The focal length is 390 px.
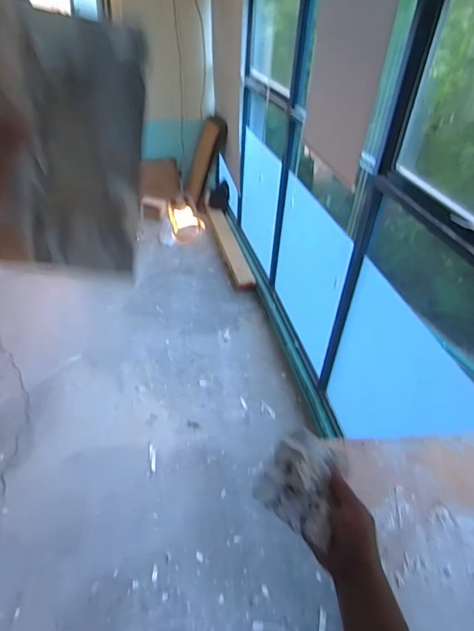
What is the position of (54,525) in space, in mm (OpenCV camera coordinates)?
(-1083, 1244, 2305)

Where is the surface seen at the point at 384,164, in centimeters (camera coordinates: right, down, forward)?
(69.6, -71.5, 183.9)

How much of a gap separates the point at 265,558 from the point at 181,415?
3.533 feet

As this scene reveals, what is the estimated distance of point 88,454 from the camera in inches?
103.20

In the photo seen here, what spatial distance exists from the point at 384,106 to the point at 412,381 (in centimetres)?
131.4

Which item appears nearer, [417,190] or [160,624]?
[417,190]

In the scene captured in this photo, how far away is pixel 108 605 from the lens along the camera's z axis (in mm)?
2000

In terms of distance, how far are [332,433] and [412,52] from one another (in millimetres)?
2164

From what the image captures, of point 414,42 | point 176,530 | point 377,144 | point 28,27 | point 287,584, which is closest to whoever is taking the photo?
point 28,27

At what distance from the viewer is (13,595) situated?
2.04 m

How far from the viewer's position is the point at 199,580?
6.847 feet

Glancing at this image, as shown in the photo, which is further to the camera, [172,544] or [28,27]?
[172,544]

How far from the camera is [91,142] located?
0.989ft

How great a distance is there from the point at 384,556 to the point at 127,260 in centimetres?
67.4

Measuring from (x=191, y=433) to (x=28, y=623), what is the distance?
128.5 cm

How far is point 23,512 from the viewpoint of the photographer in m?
2.34

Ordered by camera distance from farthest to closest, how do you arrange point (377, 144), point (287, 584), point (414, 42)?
point (287, 584)
point (377, 144)
point (414, 42)

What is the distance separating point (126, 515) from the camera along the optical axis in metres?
2.34

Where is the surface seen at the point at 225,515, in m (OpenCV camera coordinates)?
(-0.071, 1.194, 2.316)

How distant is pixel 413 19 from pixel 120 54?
1.77m

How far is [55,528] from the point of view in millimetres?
2300

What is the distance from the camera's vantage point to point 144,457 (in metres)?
2.61

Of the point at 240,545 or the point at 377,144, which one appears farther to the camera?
the point at 240,545
